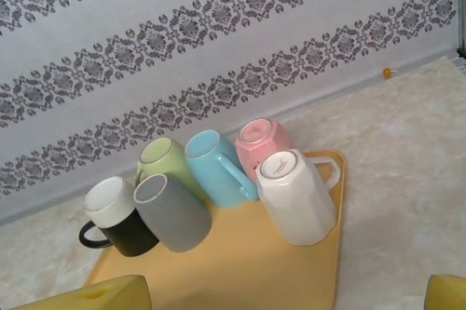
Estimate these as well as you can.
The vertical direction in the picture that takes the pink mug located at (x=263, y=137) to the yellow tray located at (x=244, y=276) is down.
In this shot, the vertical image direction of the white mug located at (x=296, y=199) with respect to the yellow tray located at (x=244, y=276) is up.
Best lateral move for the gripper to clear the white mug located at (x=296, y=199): left.
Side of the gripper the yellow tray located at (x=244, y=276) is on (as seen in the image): left
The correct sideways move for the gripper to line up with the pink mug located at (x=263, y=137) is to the left.
